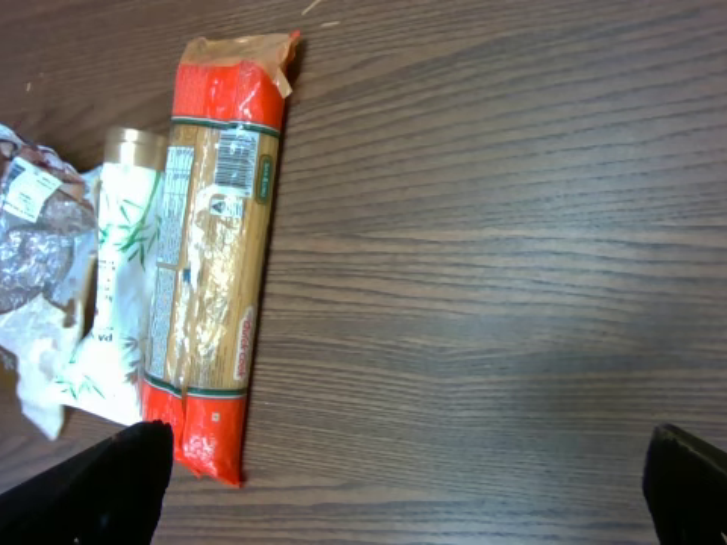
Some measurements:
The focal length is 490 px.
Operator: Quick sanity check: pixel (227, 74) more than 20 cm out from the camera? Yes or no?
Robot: yes
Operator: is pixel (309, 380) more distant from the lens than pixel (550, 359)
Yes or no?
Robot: yes
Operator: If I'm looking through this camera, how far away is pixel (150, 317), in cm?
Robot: It's 36 cm away.
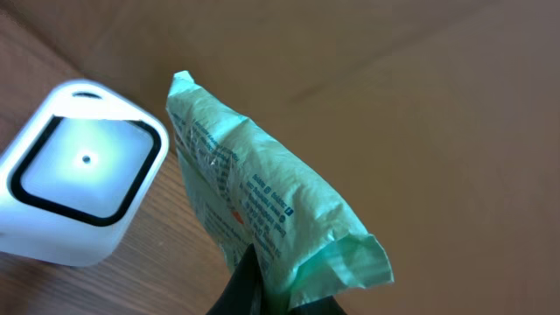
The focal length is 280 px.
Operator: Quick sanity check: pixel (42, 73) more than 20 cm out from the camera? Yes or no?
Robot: yes
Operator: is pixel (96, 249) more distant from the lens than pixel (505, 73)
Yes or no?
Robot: yes
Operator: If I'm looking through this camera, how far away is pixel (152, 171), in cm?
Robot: It's 24 cm away.
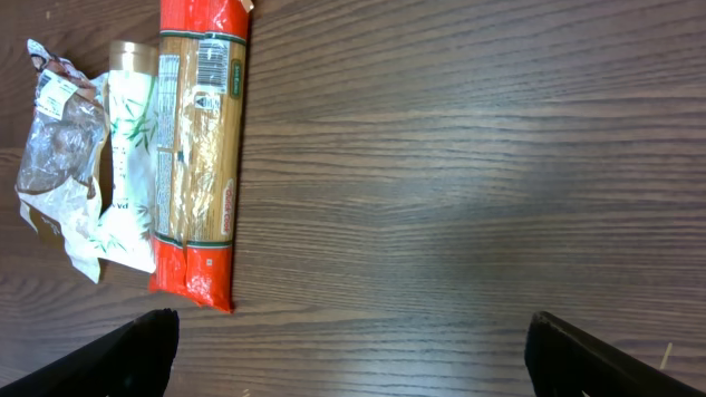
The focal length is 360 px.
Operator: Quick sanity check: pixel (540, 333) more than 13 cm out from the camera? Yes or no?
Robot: no
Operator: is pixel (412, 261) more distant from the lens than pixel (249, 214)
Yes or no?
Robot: no
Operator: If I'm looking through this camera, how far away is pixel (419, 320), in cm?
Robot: It's 29 cm away.
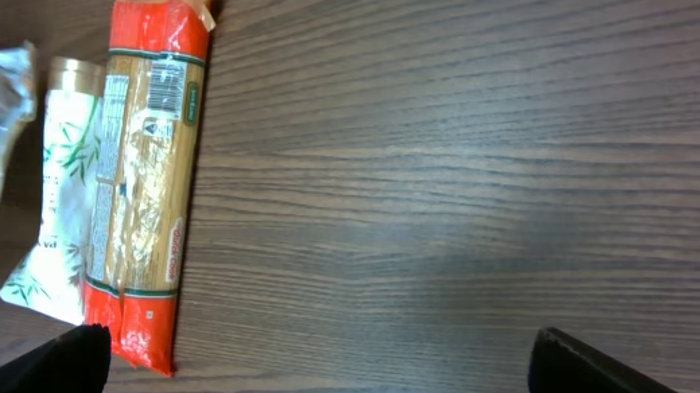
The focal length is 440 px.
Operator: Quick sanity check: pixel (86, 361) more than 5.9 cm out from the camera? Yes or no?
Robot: yes
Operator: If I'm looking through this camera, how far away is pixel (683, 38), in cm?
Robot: It's 27 cm away.
